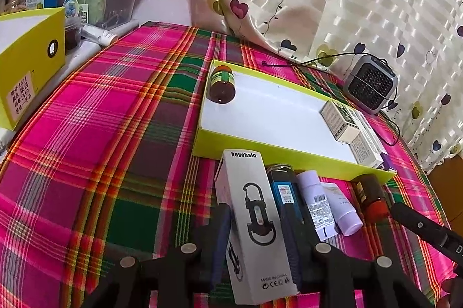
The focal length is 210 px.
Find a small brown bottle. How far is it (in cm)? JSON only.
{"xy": [222, 91], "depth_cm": 23.6}
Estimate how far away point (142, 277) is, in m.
0.06
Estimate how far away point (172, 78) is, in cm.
25.2
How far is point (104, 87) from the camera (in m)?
0.19
